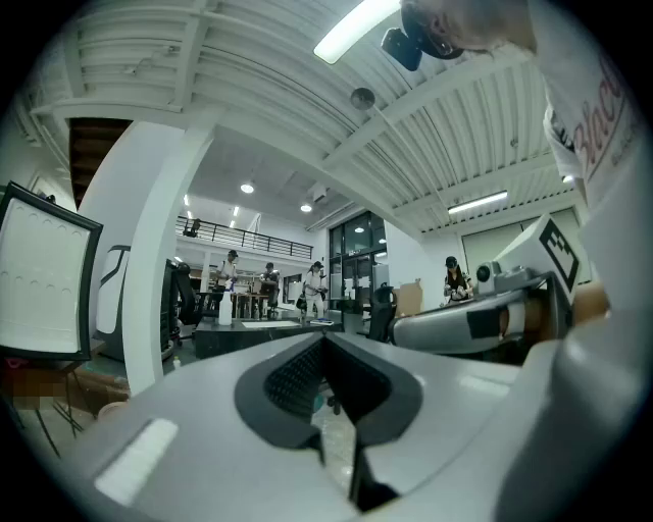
I need to know which is nearer the camera, point column 202, row 303 or the bottle at column 225, row 307.
Answer:
bottle at column 225, row 307
How far off is point column 405, row 310 from whoever took this picture (metres)?
Answer:
4.03
How far is point column 334, row 230 beyond point column 354, row 159 as seen from the camera (metres)?
Answer:
6.00
